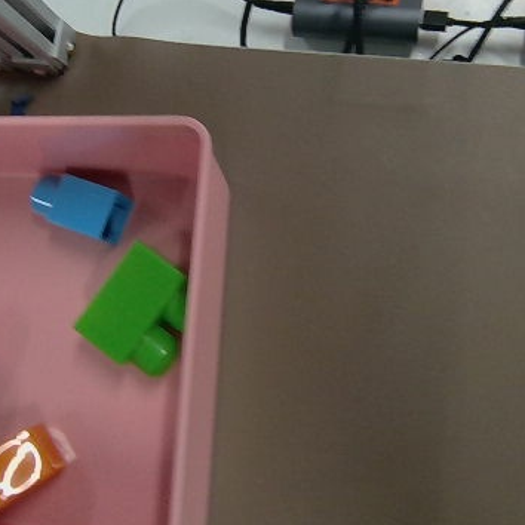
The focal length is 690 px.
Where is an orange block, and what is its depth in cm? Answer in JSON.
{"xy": [18, 466], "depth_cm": 40.1}
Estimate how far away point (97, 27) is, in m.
0.59
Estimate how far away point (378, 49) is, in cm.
51.7
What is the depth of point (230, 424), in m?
0.41
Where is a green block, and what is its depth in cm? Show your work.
Pixel: (140, 300)
Edges: (113, 358), (177, 269)
Size in the image = sqrt((177 - 113)^2 + (358 - 269)^2) = 110 px
Actual size: about 6.3 cm
Distance from the camera = focal length * actual size / size in the image = 690 * 6.3 / 110 = 39.5 cm
